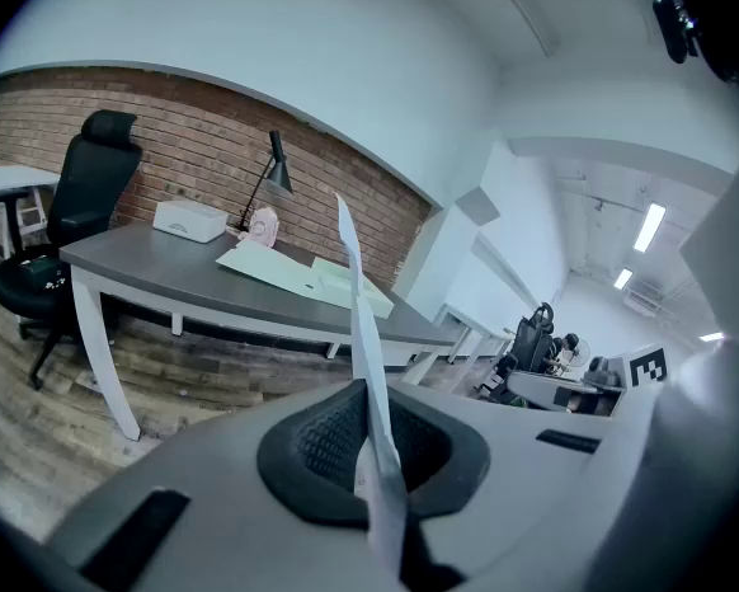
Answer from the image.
the spot at (310,266) distance to camera: 82.6 cm
d(the spot at (310,266), the spot at (445,380)): 190.0 cm
camera-to-spot at (384,146) distance: 90.1 cm
foreground pick, the spot at (457,295) vs the spot at (207,324): The spot at (207,324)
the spot at (246,355) z-depth: 107.5 cm
foreground pick, the spot at (465,192) vs the spot at (445,380): The spot at (465,192)
